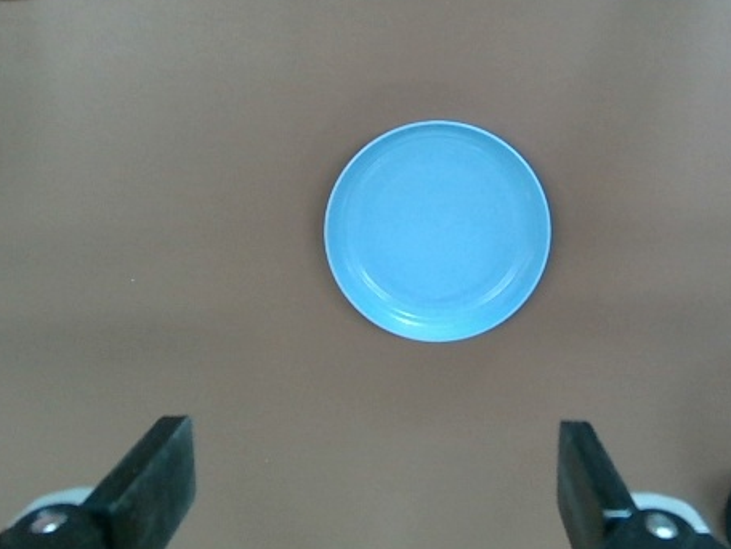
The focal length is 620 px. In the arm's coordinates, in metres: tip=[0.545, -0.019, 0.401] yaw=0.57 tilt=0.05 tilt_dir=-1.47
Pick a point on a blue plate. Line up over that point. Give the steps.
Blue plate: at (438, 214)
Where the gripper would land: (416, 204)
Gap right in the image ≈ 0.020 m
Gap up in the image ≈ -0.009 m
Image right, in the arm's axes = (cos(yaw), sin(yaw)) = (cos(0.57), sin(0.57)) = (0.842, 0.540)
Image up, in the arm's axes = (-sin(yaw), cos(yaw)) = (-0.540, 0.842)
Move = gap right × image right + gap up × image up = 0.020 × (0.842, 0.540) + (-0.009) × (-0.540, 0.842) = (0.022, 0.003) m
Goal = tip + move = (0.545, -0.019) + (0.022, 0.003) = (0.567, -0.016) m
Length of the move = √(0.022² + 0.003²) = 0.022 m
Lined up before the move (within 0.02 m)? 0.022 ≥ 0.02, so no
